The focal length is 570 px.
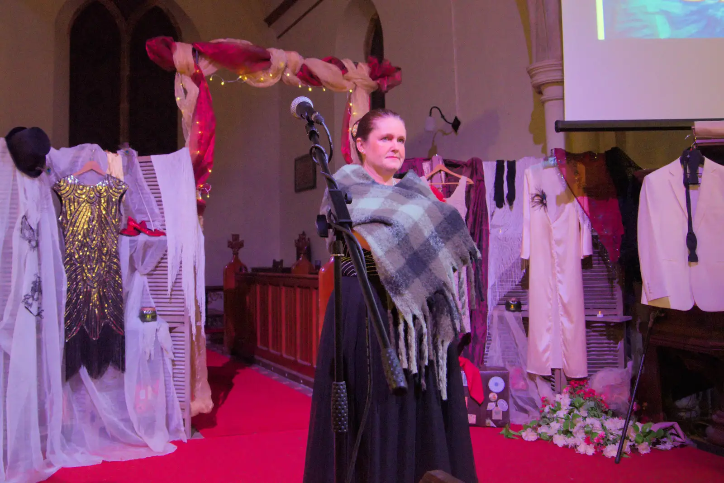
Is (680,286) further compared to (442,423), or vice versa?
(680,286)

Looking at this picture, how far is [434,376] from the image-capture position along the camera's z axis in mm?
1667

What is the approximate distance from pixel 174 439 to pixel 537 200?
109 inches

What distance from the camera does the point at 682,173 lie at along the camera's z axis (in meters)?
3.19

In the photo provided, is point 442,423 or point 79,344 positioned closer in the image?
point 442,423

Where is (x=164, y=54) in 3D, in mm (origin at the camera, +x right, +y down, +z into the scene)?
(-1411, -1337, 4031)

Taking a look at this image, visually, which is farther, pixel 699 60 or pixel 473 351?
pixel 473 351

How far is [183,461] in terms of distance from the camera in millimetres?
3062

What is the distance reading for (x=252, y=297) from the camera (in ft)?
21.2

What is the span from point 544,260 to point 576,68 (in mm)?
1225

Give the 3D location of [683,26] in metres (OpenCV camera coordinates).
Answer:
(1.86, -1.25, 3.27)

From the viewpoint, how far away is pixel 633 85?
3311mm

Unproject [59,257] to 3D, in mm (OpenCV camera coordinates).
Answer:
(-1666, 86, 3113)

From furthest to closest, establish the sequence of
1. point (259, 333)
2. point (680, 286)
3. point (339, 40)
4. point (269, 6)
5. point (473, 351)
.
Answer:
point (269, 6)
point (339, 40)
point (259, 333)
point (473, 351)
point (680, 286)

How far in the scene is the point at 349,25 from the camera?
7.52m

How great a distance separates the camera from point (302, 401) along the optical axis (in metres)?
4.46

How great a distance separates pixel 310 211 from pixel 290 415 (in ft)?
14.3

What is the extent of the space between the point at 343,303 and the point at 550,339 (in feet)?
8.06

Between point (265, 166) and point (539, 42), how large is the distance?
5.26 metres

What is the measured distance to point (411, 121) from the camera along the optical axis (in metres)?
6.48

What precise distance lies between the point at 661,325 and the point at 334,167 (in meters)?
4.96

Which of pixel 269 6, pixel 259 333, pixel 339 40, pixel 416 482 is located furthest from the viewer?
pixel 269 6

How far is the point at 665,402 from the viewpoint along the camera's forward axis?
352cm
